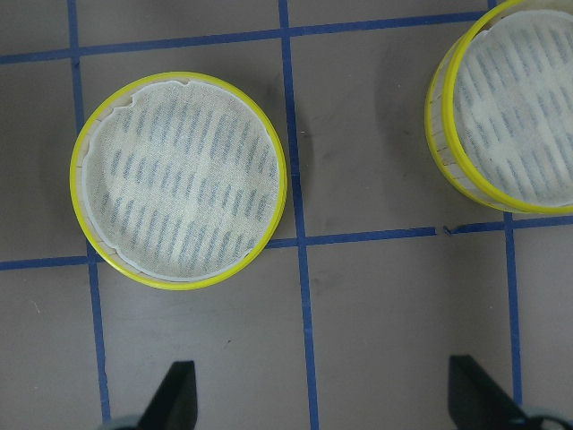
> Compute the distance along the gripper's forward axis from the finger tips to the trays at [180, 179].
29.2 cm
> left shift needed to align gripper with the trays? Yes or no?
Yes
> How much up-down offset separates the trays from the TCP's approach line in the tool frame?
Up 7.0 cm
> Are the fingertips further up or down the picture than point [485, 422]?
Up
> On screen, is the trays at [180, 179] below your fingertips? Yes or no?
No
